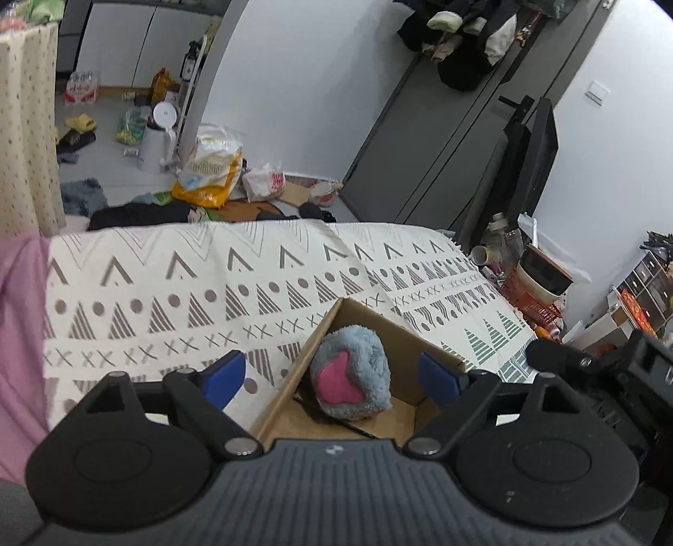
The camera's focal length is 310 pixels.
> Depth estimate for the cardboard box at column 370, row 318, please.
31.6 cm.
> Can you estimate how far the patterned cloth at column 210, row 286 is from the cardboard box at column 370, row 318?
19.4 cm.
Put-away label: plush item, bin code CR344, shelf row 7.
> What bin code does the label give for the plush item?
CR344
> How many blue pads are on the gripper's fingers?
There are two blue pads.
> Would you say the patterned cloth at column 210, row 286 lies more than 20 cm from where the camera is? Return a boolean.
True
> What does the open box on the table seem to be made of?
It seems to be made of cardboard.
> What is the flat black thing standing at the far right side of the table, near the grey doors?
It looks like a monitor or TV screen.
